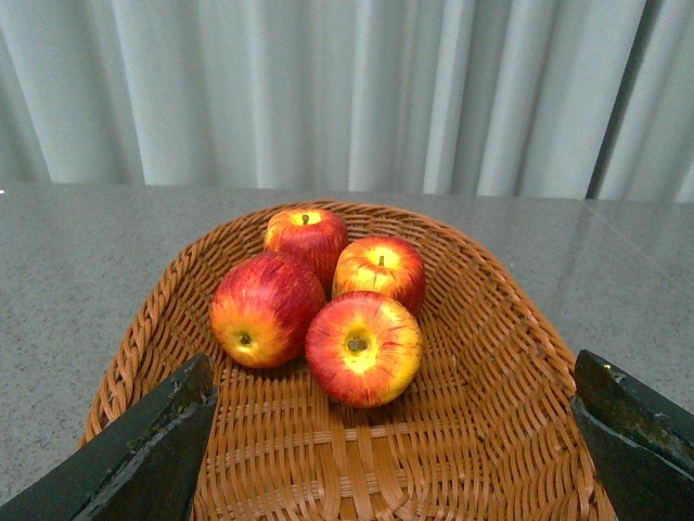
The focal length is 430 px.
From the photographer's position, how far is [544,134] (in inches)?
24.50

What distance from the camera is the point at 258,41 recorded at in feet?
1.757

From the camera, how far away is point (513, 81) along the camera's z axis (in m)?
0.567

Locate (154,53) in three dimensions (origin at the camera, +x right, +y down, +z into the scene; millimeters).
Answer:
(-245, -272, 547)

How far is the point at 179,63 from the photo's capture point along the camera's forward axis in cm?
56.8

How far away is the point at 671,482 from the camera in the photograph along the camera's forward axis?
70 mm

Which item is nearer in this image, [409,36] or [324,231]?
[324,231]

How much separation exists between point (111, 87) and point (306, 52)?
0.286 m

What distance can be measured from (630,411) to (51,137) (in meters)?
0.732

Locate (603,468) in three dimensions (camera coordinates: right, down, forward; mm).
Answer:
(52, 40, 86)

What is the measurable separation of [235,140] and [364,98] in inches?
7.84

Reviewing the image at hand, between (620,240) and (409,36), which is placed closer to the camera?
(620,240)

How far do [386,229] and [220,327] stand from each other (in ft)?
0.609

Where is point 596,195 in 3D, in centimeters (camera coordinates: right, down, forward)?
(37.7, -10.8, 64.8)

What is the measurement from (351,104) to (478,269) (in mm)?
360

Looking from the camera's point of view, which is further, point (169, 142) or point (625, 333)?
point (169, 142)

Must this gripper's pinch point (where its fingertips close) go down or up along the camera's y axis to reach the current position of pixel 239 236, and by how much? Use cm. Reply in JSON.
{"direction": "up", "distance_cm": 4.8}

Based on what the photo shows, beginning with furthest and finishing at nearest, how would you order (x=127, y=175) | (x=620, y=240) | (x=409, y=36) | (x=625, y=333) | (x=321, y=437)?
1. (x=127, y=175)
2. (x=409, y=36)
3. (x=620, y=240)
4. (x=625, y=333)
5. (x=321, y=437)

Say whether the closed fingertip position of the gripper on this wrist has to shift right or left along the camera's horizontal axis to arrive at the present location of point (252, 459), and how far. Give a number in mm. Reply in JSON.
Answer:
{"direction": "left", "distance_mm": 61}

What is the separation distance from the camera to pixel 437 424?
0.850 feet

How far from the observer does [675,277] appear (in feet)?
1.453

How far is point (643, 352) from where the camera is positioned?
340mm

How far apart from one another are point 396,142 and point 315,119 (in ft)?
0.404

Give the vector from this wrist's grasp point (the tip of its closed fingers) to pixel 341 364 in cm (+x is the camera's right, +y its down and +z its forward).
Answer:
(-1.2, 3.1, 13.2)

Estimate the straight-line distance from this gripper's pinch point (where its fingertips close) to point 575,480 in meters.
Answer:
0.139

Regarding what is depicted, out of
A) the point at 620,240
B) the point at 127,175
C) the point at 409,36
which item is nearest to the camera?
the point at 620,240

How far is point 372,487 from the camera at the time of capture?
0.737 feet
